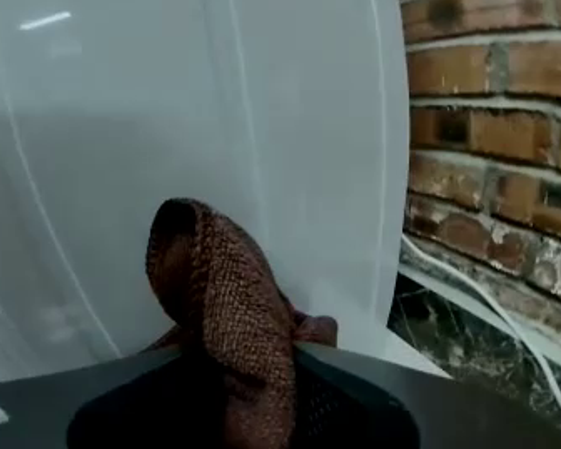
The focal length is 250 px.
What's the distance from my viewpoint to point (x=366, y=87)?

It's 12.2 centimeters away.

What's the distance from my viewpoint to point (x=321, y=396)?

It's 6.9 centimeters away.

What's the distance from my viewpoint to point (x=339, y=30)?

It's 10.4 centimeters away.

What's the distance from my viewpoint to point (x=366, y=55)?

It's 11.5 centimeters away.

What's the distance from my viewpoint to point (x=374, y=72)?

It's 12.1 centimeters away.

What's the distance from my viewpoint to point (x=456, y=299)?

It's 28.2 centimeters away.

